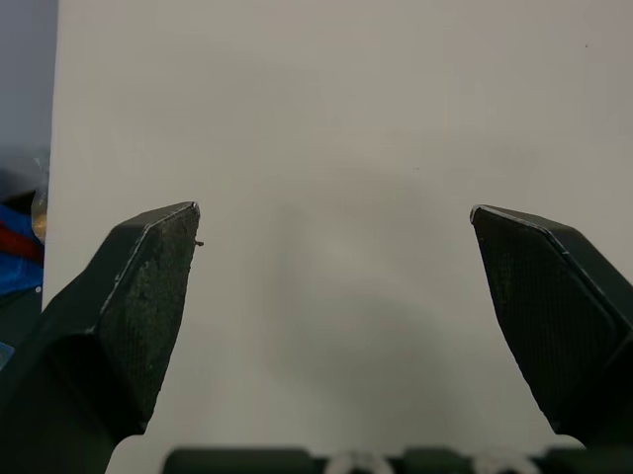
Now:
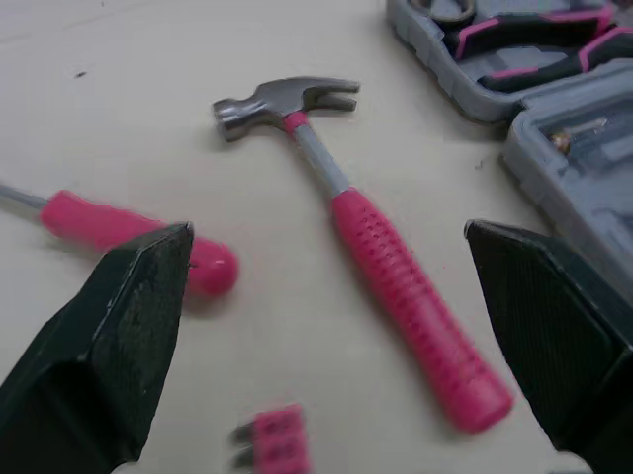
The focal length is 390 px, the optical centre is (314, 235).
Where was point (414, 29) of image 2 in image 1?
out of view
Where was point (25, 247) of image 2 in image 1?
out of view
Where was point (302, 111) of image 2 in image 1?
out of view
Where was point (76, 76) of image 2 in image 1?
out of view
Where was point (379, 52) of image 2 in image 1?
out of view
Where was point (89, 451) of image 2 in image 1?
on the gripper
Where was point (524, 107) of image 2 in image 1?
out of view
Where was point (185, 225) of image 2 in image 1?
on the gripper
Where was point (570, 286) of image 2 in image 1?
on the gripper
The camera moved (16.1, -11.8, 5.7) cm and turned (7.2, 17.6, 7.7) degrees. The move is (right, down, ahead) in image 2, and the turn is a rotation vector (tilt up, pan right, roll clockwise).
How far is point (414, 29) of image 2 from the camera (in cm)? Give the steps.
Match in image 1: out of view, so can't triangulate
Depth ≈ 23.3 cm
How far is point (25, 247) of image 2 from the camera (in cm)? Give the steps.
Match in image 1: out of view, so can't triangulate
Depth ≈ 17.1 cm
